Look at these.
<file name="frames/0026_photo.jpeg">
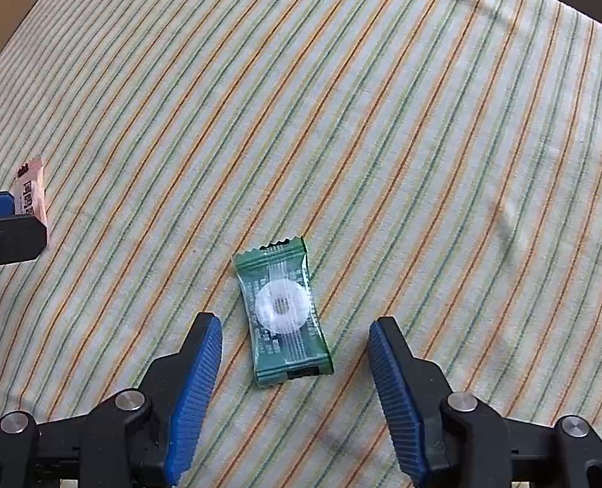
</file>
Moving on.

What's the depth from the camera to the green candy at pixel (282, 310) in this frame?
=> 132 millimetres.
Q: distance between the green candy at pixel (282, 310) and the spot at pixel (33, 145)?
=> 159 millimetres.
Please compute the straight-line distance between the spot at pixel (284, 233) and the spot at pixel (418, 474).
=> 96 millimetres.
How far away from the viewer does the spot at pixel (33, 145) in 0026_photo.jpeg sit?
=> 172 millimetres.
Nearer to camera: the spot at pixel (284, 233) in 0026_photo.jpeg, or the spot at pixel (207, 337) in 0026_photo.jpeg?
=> The spot at pixel (207, 337) in 0026_photo.jpeg.
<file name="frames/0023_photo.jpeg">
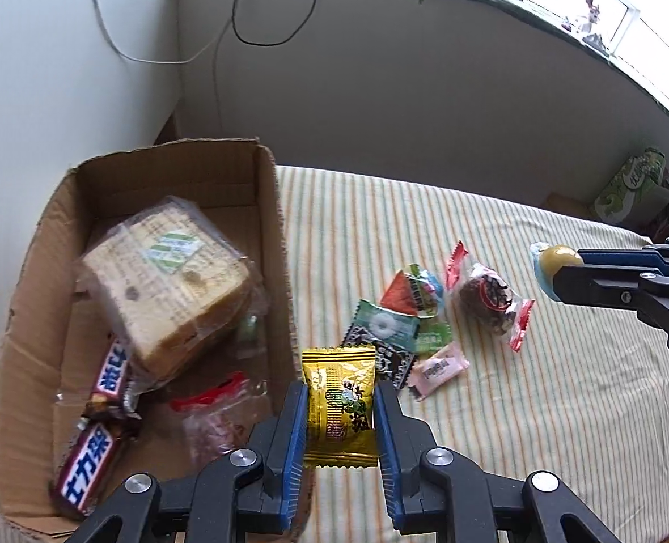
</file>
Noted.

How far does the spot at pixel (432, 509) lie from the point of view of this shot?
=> 58 millimetres.
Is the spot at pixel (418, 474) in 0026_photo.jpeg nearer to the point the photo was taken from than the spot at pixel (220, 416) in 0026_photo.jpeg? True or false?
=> True.
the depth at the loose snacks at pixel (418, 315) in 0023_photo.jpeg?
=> 239 millimetres.
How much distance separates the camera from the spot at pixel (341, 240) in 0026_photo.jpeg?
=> 141 millimetres.
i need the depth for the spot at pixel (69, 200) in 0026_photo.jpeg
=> 161 millimetres.
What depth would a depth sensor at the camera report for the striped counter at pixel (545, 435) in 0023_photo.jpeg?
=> 210 millimetres.
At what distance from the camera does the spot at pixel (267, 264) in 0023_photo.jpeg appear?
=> 233 millimetres.
